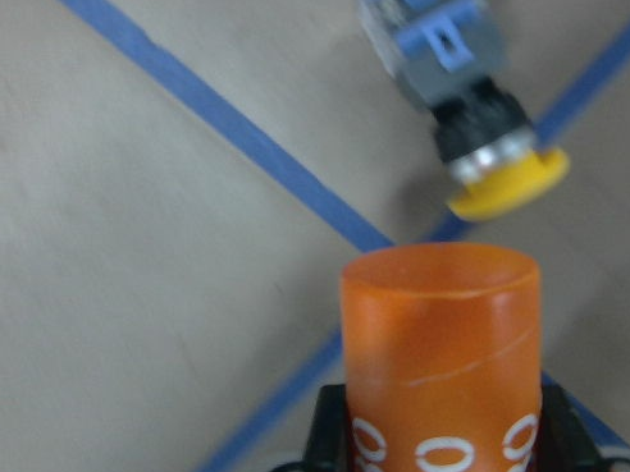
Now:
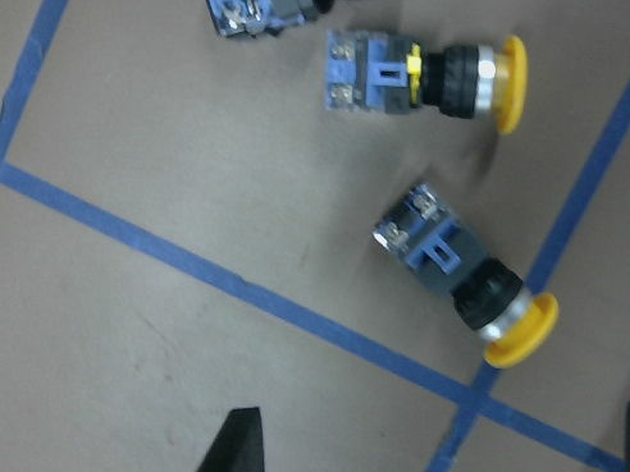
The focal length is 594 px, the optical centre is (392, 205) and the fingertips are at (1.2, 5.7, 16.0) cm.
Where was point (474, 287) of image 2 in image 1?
[468, 103]
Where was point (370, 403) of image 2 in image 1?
[275, 245]
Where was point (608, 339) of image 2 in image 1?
[589, 236]
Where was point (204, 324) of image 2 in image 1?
[73, 81]
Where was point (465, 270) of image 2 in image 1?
[466, 78]
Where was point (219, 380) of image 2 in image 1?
[74, 164]
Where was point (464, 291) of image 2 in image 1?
[452, 108]
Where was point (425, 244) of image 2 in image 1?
[429, 24]
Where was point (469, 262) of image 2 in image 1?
[477, 67]
